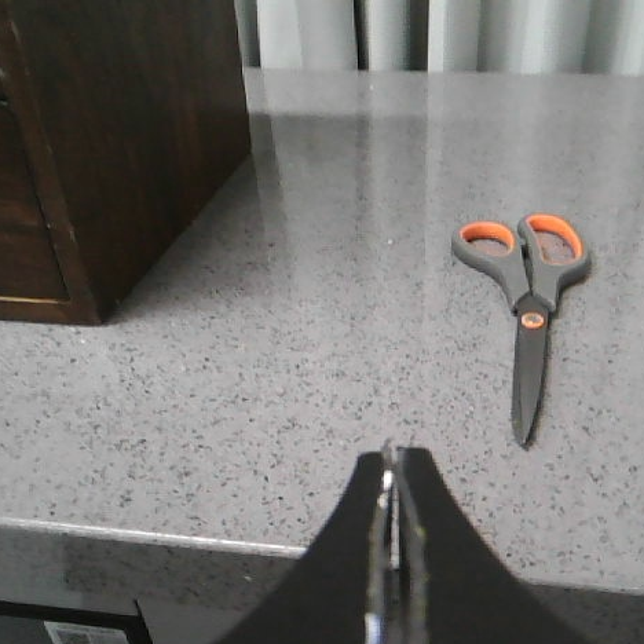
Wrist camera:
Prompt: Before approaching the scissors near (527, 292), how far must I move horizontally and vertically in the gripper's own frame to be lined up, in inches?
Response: 2.9 inches to the right, 1.7 inches down.

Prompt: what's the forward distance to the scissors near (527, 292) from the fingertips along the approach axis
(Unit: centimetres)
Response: 24.0 centimetres.

